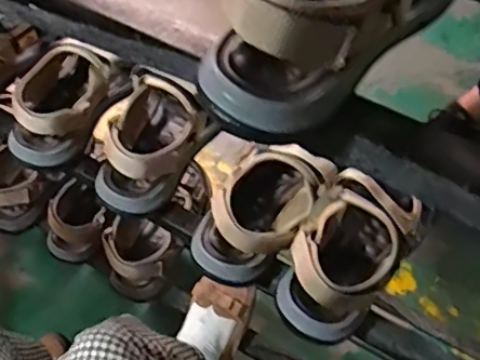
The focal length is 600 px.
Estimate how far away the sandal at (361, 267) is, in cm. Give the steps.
Edge pixels: (392, 189), (295, 331)
Actual size ≈ 17.8 cm
Size in the image = √((392 - 295)² + (331 - 189)²) = 172 px
Distance = focal length · actual size / size in the image = 600 · 17.8 / 172 = 62.1 cm
